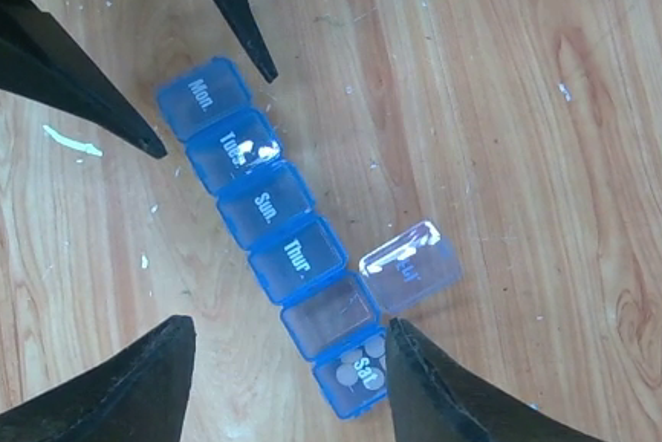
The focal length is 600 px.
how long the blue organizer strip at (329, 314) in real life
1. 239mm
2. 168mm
2
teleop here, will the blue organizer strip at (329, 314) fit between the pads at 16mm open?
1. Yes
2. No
2
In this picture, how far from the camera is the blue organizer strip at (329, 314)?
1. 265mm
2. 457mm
1
